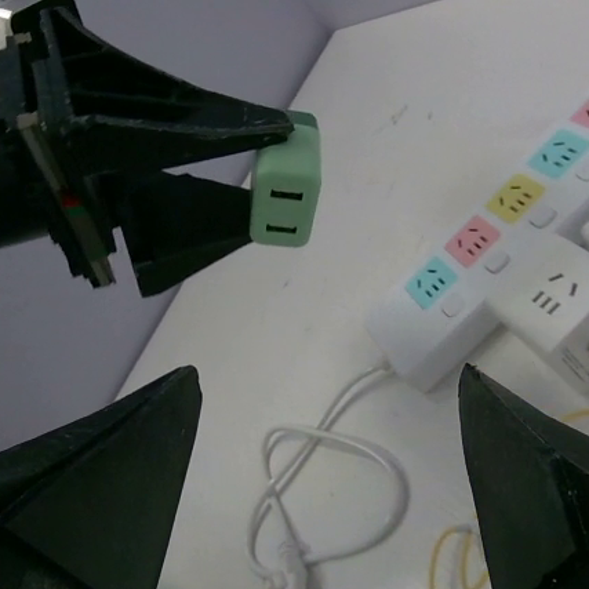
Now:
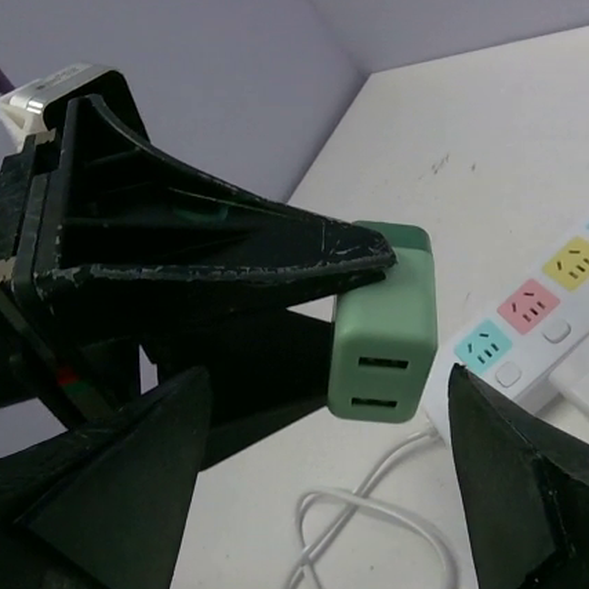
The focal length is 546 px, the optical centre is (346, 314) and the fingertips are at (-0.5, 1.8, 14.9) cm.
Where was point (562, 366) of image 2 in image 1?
[498, 292]
